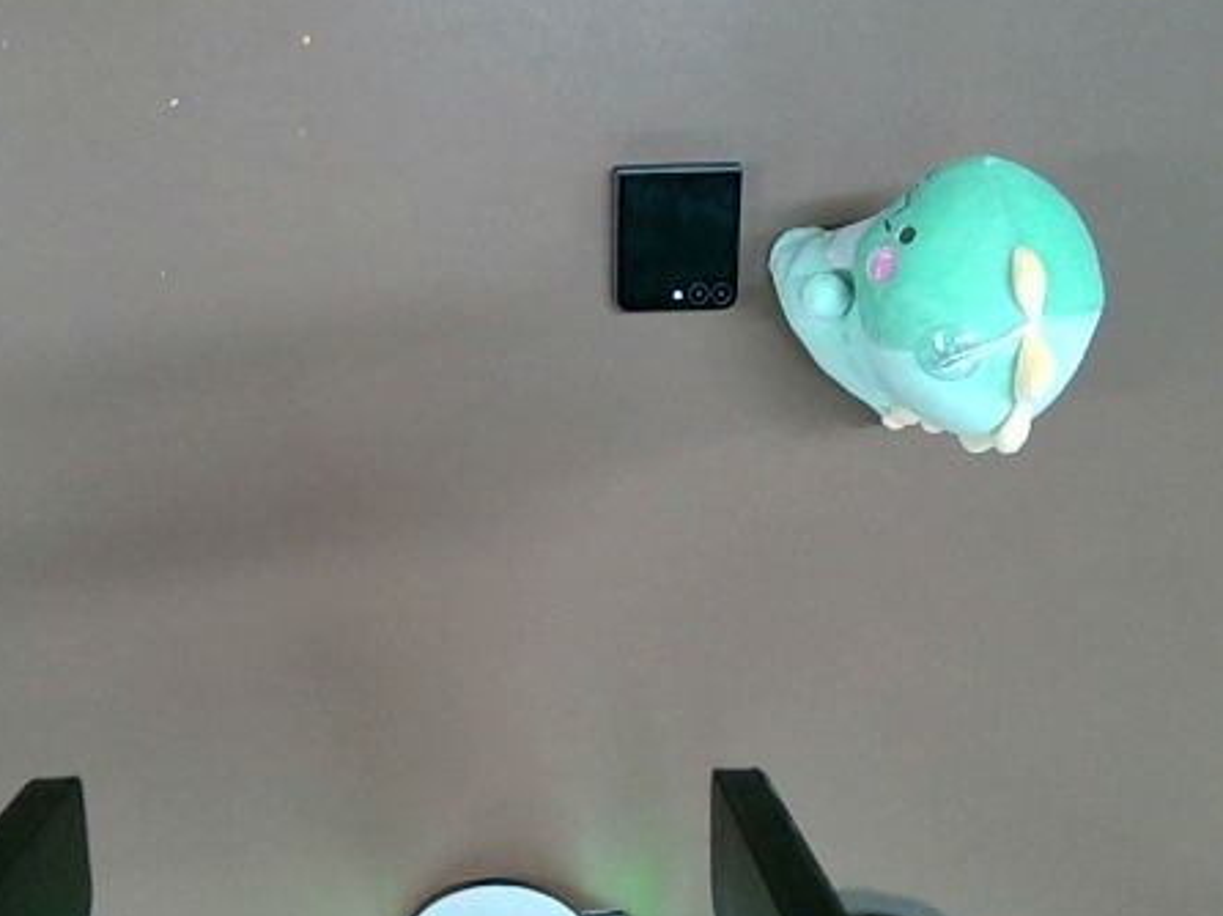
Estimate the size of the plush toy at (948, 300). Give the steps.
Real size ≈ 12.5 cm
Edges: (904, 197), (1013, 452)
Apparent size = √((1013 − 904)² + (452 − 197)²) = 277 px
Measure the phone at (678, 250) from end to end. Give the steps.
Real size ≈ 8.1 cm
Edges: (678, 165), (678, 308)
Apparent size = 308 − 165 = 143 px
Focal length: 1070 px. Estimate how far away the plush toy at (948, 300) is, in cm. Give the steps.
Depth = focal length × real size / apparent size = 1070 × 12.5 / 277 = 48.3 cm
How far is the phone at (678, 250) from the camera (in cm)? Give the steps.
Depth = focal length × real size / apparent size = 1070 × 8.1 / 143 = 60.6 cm
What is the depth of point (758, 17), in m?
0.582
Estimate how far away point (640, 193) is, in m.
0.599
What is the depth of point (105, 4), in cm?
58.2
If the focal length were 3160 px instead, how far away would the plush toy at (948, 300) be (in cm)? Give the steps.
Depth = focal length × real size / apparent size = 3160 × 12.5 / 277 = 142.6 cm
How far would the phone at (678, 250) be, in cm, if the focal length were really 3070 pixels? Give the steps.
Depth = focal length × real size / apparent size = 3070 × 8.1 / 143 = 173.9 cm
